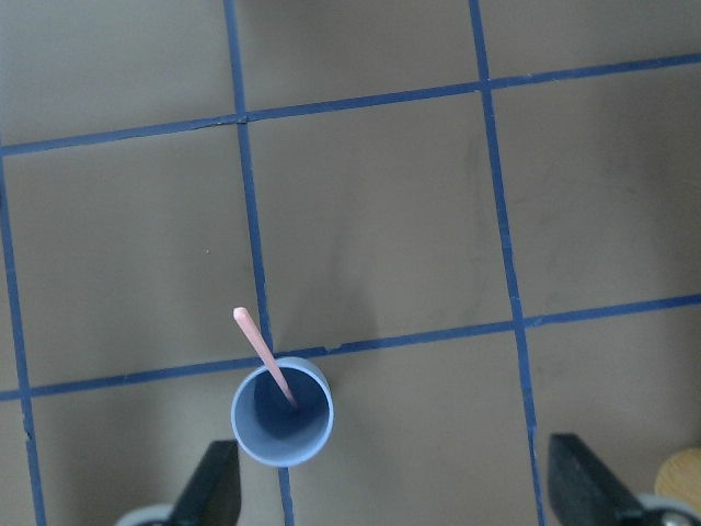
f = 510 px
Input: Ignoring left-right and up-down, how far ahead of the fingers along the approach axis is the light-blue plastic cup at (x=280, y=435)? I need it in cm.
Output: 26.8 cm.
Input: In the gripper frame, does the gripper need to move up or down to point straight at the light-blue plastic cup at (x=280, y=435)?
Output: Down.
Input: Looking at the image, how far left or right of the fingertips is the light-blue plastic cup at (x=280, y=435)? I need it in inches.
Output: Left 2.9 in.
